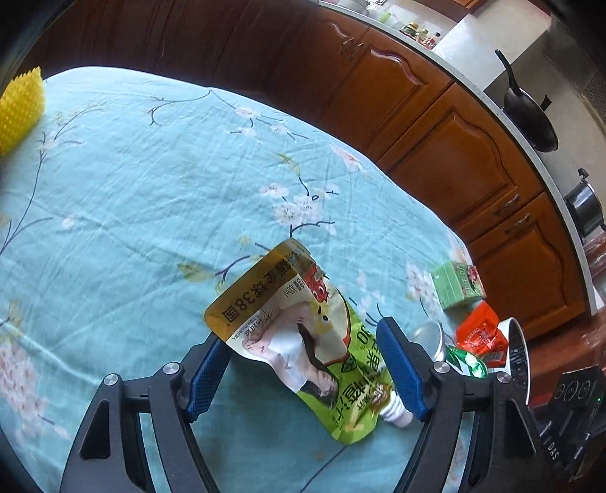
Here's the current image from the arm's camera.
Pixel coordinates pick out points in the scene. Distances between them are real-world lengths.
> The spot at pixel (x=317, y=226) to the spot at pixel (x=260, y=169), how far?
Approximately 0.075 m.
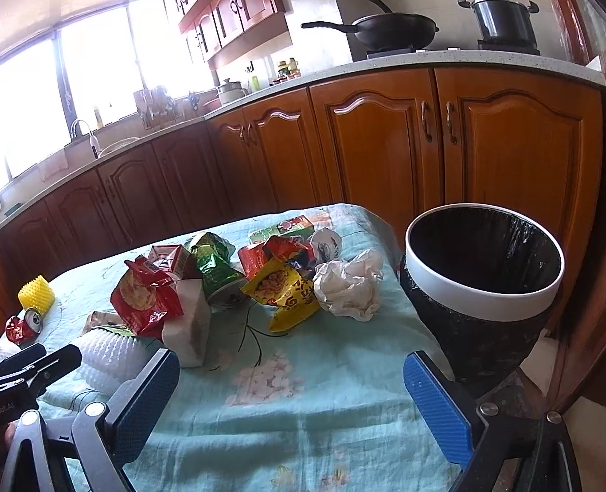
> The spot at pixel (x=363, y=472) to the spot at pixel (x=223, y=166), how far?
Approximately 1.564 m.
